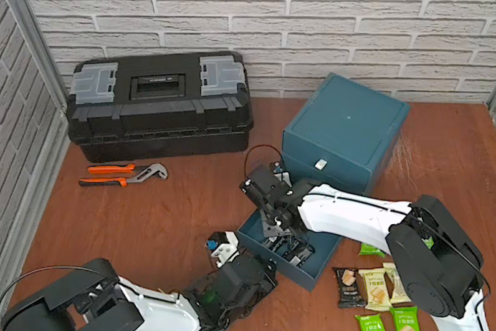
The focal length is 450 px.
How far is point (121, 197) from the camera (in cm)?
104.5
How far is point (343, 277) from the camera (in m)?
0.908
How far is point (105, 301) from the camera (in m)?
0.513
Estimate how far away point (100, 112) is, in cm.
97.7
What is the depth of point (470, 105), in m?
1.245
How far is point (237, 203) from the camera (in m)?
1.036
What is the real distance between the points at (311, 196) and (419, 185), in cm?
47.1
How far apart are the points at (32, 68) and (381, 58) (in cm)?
87.9
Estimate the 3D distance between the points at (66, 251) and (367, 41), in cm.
85.3
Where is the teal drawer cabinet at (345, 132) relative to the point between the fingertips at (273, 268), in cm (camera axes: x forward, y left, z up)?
-2.5, -14.0, 27.1
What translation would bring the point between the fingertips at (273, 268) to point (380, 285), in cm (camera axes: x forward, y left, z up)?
-0.4, -21.3, -3.4
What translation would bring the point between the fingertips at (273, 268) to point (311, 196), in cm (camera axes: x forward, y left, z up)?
-19.4, -5.4, 16.4
